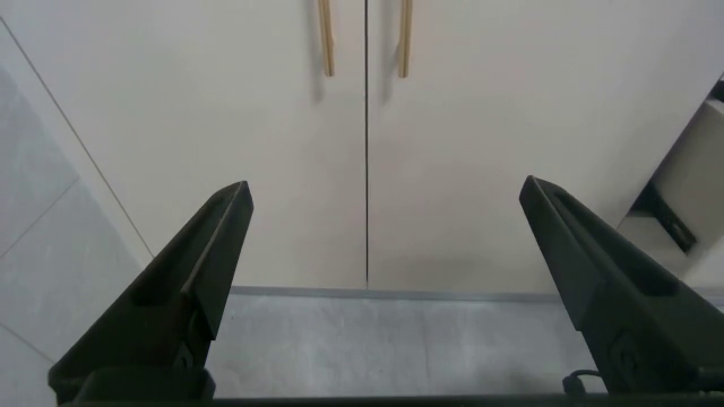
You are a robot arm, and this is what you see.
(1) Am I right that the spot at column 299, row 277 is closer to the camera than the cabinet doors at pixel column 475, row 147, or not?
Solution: No
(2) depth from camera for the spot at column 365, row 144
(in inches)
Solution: 18.4 inches
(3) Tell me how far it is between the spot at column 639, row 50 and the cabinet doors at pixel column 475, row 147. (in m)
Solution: 0.193 meters
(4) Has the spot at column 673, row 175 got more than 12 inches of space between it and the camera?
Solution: Yes
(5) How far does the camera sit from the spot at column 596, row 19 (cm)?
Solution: 36.5 centimeters
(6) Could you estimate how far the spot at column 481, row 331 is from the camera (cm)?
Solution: 76.4 centimeters
